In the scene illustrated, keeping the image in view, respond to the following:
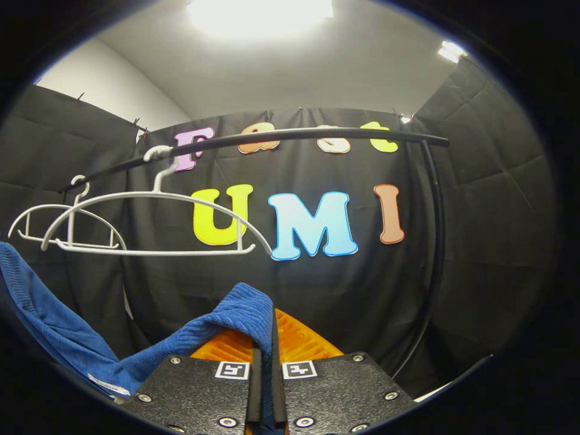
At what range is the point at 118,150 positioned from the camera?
2.572 feet

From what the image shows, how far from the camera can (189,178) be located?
0.881 meters

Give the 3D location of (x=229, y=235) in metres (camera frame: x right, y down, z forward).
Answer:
(-0.249, 0.083, 0.764)

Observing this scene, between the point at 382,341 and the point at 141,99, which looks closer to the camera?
the point at 382,341

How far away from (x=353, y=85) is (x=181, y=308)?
2.913 m

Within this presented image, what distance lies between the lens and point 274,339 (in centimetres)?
9.2

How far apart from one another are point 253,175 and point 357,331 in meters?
0.931

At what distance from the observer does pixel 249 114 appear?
39.03 inches

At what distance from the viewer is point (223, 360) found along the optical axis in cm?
6.7

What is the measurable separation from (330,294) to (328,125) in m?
0.936

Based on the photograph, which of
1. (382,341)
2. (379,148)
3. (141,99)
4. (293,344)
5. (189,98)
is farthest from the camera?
(189,98)

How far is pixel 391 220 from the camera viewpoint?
2.553 ft

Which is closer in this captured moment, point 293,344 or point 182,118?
point 293,344

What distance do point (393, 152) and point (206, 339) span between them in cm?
110.1

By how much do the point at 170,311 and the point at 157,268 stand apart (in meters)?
0.238

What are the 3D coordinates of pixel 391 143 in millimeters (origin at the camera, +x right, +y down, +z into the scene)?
(575, -459, 892)

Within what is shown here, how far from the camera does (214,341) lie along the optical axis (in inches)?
3.31

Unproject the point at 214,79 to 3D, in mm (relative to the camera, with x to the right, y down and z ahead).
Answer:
(-798, -1856, 1574)

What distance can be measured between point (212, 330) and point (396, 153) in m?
1.103

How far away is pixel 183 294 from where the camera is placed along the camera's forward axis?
68.0 cm

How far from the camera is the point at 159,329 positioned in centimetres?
61.4

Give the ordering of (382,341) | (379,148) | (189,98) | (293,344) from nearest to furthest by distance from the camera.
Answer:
(293,344) < (382,341) < (379,148) < (189,98)
